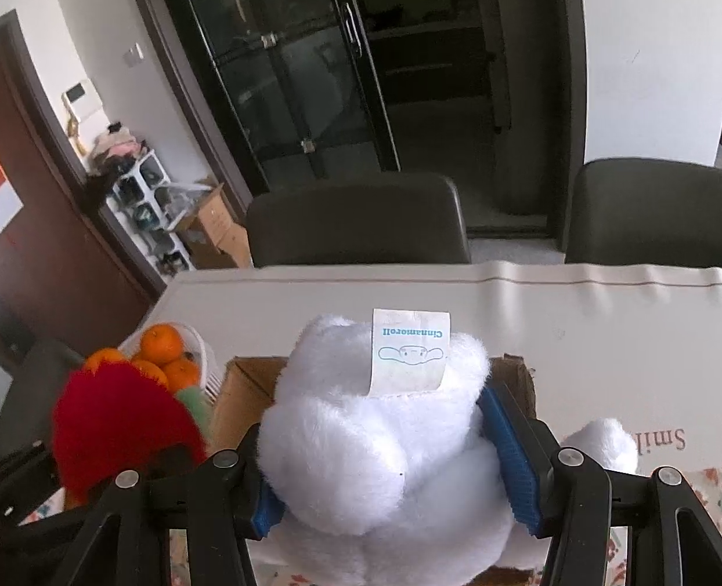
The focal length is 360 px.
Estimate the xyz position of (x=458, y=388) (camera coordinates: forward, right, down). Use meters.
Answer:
(0.095, 0.027, 0.027)

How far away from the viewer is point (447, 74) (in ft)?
8.196

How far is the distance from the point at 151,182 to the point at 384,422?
185.3 cm

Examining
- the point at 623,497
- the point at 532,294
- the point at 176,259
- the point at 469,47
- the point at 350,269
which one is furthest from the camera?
the point at 469,47

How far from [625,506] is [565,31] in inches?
48.67

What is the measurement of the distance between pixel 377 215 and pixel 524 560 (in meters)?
0.473

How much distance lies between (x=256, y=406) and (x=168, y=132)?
1.623 m

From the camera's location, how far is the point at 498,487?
3.15 inches

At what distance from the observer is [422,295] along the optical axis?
47.3 centimetres

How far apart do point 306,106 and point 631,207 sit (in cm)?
126.0

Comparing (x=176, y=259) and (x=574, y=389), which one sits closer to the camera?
(x=574, y=389)

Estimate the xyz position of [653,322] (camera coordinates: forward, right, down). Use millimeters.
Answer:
(331, 357, 36)

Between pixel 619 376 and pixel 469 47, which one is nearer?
pixel 619 376

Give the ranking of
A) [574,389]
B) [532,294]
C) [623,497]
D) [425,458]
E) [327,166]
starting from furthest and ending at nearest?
[327,166], [532,294], [574,389], [425,458], [623,497]

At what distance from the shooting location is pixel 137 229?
1.660m

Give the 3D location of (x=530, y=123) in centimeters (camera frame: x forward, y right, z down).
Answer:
(120.7, 66.8, -69.0)

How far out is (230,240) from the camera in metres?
1.697

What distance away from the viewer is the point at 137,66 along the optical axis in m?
1.138

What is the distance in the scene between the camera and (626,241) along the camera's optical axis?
1.362ft

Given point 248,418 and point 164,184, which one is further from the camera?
point 164,184

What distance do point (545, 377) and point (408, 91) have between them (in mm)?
3003

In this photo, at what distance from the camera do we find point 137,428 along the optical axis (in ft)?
0.368

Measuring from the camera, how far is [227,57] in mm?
1178
